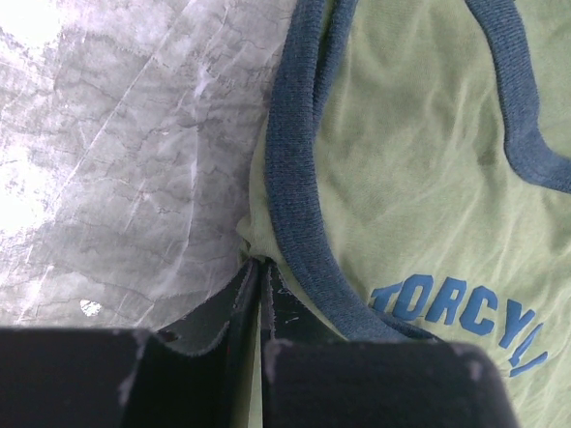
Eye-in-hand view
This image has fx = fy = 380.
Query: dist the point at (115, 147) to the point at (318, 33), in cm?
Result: 7.6
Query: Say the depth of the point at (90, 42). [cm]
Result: 10.5
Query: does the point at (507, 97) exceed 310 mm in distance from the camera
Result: No.
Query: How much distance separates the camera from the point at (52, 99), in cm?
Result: 10.7
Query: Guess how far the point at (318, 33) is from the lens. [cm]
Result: 12.6
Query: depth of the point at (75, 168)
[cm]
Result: 11.5
